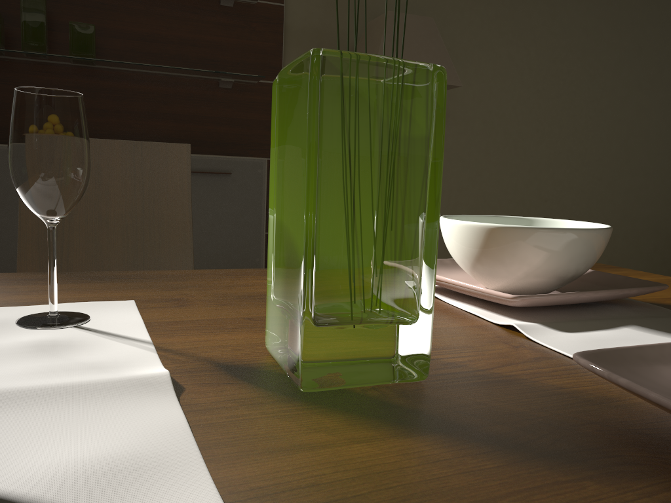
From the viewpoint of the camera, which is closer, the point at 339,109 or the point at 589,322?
the point at 339,109

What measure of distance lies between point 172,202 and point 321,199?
98 cm

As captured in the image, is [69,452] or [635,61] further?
[635,61]

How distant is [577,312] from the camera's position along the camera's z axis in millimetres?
750

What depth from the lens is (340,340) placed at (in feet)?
1.43

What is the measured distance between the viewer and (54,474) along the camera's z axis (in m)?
0.30

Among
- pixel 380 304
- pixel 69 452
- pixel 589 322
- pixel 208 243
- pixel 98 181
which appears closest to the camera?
pixel 69 452

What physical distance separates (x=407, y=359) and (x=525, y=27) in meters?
3.72

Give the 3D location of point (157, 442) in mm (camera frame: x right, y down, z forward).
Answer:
(-104, 112, 340)

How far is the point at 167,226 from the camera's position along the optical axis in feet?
4.30

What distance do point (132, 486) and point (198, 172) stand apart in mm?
2484

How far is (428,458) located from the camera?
34 centimetres

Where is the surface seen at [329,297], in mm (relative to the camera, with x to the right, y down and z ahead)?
(-5, 34, 429)

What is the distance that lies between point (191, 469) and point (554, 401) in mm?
276

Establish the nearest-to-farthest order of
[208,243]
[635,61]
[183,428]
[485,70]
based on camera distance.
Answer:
1. [183,428]
2. [208,243]
3. [485,70]
4. [635,61]

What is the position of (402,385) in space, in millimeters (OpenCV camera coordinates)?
(53, 107, 463)

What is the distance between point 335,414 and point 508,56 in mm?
3676

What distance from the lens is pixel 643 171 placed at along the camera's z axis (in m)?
4.17

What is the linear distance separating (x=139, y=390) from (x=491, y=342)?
1.16ft

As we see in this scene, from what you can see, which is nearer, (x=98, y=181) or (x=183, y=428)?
(x=183, y=428)

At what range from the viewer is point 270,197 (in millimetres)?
509

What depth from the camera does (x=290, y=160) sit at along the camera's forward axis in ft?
1.47

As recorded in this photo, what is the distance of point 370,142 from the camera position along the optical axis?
1.39 ft
